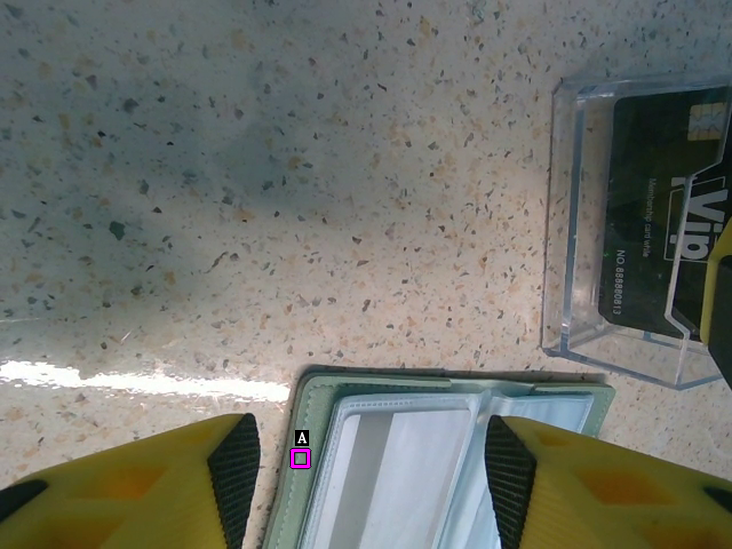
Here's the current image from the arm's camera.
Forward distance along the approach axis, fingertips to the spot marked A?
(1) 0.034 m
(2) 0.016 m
1
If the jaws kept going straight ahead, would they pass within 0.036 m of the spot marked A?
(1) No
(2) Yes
1
